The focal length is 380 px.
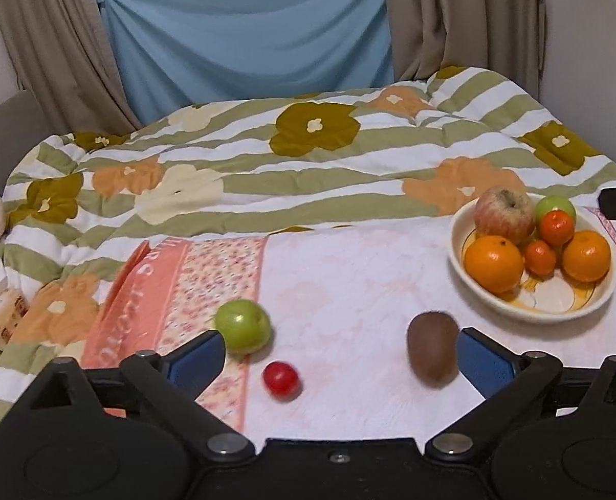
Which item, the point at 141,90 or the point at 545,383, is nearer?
the point at 545,383

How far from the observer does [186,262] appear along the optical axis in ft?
1.564

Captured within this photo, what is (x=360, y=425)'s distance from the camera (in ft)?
0.946

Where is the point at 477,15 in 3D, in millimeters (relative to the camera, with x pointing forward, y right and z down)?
(1073, 587, -843)

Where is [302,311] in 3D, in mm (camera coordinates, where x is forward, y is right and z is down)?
(391, -6, 63)

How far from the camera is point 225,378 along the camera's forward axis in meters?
0.344

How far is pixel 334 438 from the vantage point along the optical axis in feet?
0.930

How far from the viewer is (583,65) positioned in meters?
0.957

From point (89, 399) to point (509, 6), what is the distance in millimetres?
1636

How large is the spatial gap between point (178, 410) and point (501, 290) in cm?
33.7

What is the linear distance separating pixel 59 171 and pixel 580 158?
1571mm

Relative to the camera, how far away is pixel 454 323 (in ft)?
1.029

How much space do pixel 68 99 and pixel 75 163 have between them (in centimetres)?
42.4

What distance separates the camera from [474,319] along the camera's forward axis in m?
0.343

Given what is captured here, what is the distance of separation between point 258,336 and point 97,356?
0.168m

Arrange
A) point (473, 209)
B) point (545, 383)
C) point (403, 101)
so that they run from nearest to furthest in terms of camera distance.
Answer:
point (545, 383), point (473, 209), point (403, 101)

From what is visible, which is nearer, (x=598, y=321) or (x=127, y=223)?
(x=598, y=321)

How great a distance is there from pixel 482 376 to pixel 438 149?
86.7cm

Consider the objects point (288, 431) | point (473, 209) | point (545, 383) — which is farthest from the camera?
point (473, 209)

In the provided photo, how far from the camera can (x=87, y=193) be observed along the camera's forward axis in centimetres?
97.1

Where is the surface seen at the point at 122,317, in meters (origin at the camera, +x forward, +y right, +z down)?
(0.393, -0.213, 0.076)

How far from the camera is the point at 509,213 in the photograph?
14.02 inches

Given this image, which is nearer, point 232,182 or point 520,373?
point 520,373
